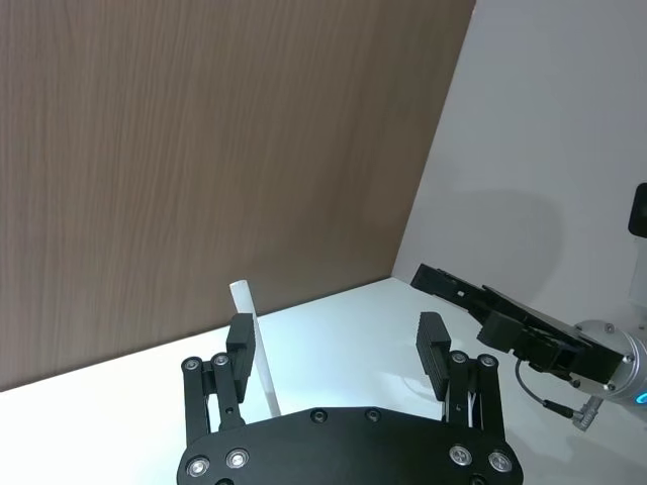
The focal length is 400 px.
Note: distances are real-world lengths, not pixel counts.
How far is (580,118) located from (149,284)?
2.243 feet

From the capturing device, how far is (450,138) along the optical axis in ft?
2.53

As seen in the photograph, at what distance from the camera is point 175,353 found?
0.46 meters

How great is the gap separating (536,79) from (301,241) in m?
0.48

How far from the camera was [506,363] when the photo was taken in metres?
0.65

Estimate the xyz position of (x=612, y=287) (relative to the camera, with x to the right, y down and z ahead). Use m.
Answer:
(0.472, 0.070, 0.642)

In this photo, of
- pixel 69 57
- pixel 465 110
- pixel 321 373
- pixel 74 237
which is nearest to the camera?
pixel 69 57

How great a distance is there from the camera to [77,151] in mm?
320

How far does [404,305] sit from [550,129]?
39.7 centimetres

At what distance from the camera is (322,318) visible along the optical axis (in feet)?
2.06

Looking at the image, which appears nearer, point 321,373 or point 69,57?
point 69,57

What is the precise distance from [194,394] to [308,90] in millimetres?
415

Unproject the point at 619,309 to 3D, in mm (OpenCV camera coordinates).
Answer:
(482, 106, 639)

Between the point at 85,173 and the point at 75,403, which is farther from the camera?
the point at 75,403

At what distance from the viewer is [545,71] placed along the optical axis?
65.7 cm

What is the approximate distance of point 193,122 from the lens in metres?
0.39

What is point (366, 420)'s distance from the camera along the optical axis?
0.450 feet

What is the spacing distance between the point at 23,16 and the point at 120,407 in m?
0.32

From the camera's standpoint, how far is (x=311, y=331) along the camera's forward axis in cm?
58.0

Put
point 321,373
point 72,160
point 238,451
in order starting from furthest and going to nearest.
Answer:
1. point 321,373
2. point 72,160
3. point 238,451

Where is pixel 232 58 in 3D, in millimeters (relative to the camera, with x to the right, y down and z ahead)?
(-90, -184, 391)

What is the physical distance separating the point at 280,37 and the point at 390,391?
0.43m

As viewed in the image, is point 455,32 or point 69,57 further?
point 455,32
